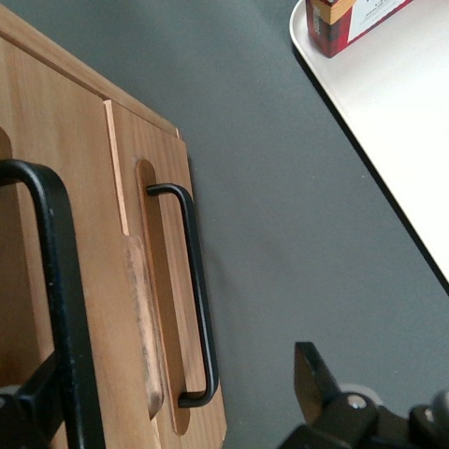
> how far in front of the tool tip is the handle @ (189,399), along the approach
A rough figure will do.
10 centimeters.
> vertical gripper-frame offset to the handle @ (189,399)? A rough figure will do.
9 centimeters down.
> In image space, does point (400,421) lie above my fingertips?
No.
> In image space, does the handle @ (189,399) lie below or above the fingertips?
Below.
